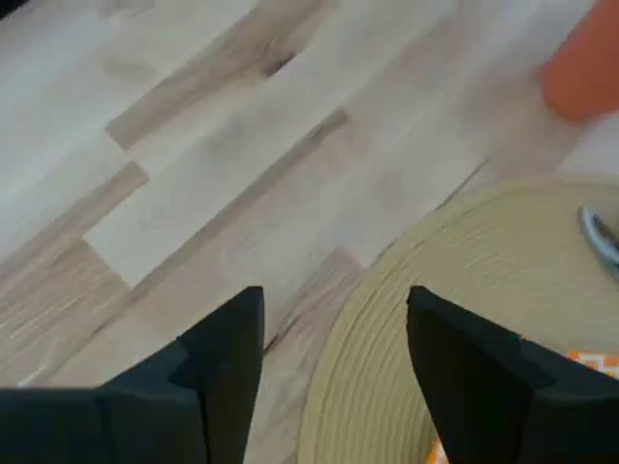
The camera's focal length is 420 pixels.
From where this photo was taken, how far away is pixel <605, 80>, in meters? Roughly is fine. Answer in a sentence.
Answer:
From the viewpoint of this photo, pixel <605, 80> is 0.25 metres away.
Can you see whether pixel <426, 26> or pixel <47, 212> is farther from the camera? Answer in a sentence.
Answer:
Looking at pixel <426, 26> and pixel <47, 212>, the one further back is pixel <426, 26>.
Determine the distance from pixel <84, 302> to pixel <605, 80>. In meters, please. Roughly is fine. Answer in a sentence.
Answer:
Pixel <84, 302> and pixel <605, 80> sit about 0.33 metres from each other.
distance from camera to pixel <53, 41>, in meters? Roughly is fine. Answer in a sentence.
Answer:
Measured from the camera, pixel <53, 41> is 0.26 metres away.
